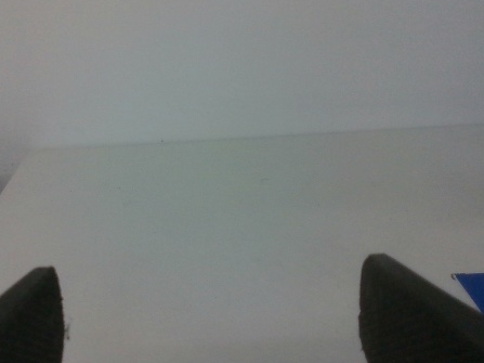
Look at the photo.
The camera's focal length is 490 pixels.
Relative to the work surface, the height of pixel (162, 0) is 0.177 meters.
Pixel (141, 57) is 0.114 meters above the work surface.
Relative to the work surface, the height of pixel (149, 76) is 0.090 meters.
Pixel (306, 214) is 0.000 meters above the work surface.
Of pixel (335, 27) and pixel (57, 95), pixel (335, 27) is higher.
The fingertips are 0.167 meters off the work surface.
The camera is 0.245 meters above the work surface.
